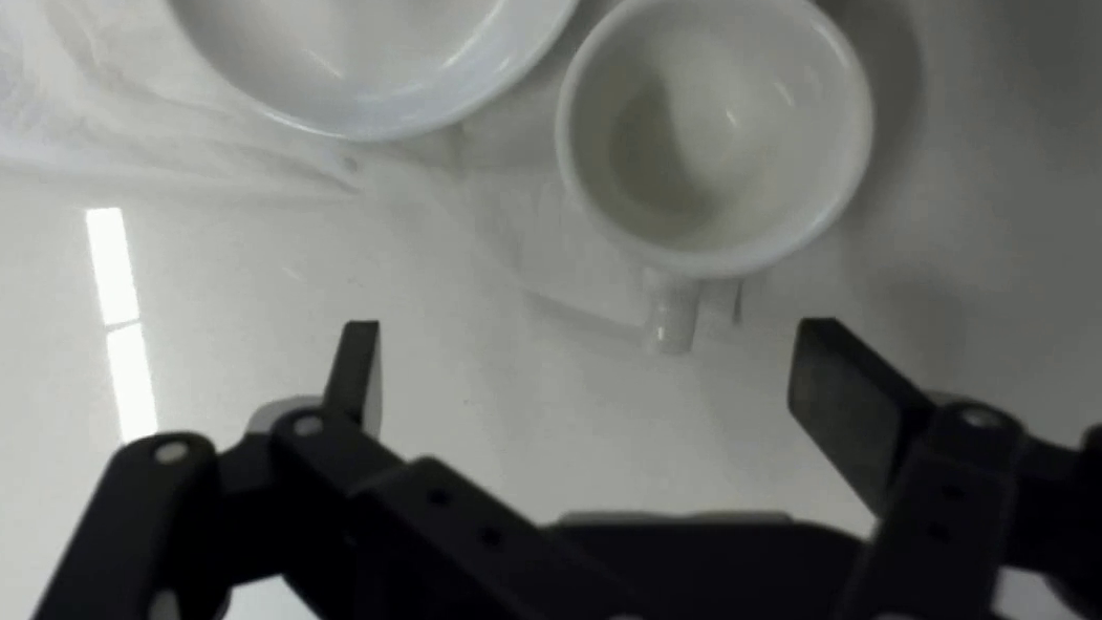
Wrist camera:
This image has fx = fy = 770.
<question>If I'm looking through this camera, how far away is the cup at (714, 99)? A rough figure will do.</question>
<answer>~19cm</answer>
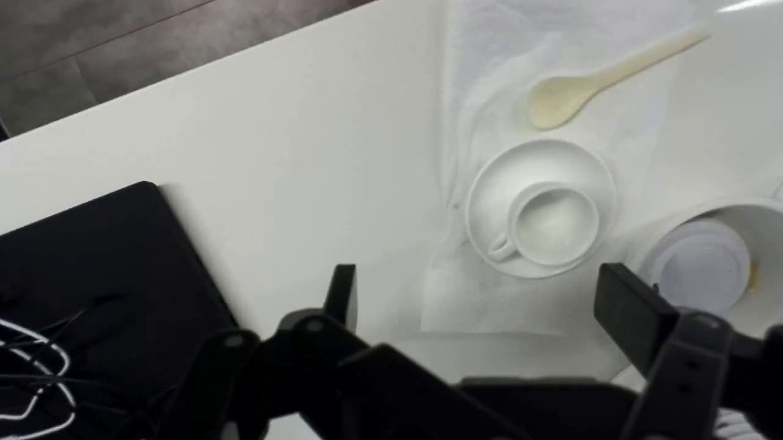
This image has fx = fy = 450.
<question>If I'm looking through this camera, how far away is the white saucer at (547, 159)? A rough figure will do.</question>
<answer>~35cm</answer>
